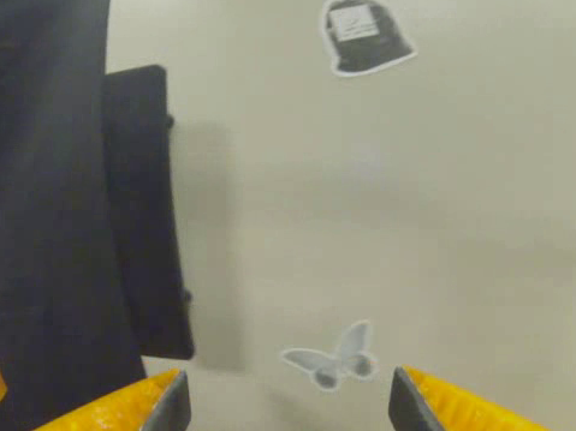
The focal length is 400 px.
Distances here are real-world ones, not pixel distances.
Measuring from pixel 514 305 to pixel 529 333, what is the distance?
25mm

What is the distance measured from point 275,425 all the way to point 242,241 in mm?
130

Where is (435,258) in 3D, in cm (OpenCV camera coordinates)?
(7.4, 2.4, 18.1)

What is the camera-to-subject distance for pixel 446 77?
0.173 m

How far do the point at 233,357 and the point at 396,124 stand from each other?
0.164 metres

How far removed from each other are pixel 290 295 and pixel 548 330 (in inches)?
6.08

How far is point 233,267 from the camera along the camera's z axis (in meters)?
0.193

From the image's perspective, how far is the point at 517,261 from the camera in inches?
6.92

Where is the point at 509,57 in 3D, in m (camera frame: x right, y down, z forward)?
(0.120, -0.100, 0.167)

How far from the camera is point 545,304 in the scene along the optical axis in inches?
6.89

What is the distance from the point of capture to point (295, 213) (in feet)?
0.615

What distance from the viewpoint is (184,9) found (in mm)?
184

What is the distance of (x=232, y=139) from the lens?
18.8 cm

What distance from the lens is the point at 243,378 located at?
0.198m

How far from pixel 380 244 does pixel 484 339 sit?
3.42 inches

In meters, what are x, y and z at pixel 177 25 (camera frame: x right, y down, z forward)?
(-0.062, -0.122, 0.185)

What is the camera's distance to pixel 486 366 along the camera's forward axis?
18.2cm

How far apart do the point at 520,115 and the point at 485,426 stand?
0.169 m
